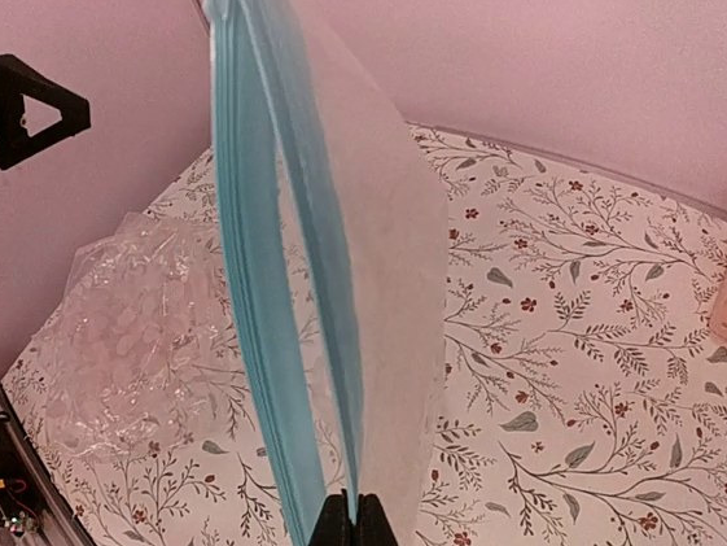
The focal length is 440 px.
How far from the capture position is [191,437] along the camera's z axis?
1.364 ft

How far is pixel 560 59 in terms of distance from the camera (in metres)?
0.46

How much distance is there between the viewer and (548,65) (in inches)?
18.70

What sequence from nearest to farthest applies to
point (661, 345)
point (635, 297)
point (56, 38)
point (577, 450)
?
point (577, 450) < point (661, 345) < point (635, 297) < point (56, 38)

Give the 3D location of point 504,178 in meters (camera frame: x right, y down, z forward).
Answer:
(0.183, -0.123, 0.546)

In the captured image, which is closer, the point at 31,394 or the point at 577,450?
the point at 577,450

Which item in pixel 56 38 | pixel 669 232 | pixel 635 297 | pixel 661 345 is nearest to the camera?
pixel 661 345

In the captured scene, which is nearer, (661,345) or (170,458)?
(661,345)

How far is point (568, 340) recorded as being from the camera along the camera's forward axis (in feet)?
1.30

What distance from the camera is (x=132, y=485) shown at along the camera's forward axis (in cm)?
39.1

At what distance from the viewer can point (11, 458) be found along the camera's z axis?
412mm

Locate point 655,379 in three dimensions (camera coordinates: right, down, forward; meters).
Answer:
(0.278, 0.098, 0.349)

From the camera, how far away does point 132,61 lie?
61.8 centimetres

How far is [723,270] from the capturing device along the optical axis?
39.1 cm

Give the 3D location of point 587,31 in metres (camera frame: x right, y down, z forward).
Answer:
(0.258, -0.276, 0.410)

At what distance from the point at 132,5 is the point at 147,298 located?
49.0 centimetres

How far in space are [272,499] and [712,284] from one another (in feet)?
1.67

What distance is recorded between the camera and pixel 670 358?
0.36m

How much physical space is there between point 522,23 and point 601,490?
50.2cm

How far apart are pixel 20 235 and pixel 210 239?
329mm

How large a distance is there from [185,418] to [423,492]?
0.854ft

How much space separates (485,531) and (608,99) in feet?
1.61

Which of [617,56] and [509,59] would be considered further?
[509,59]
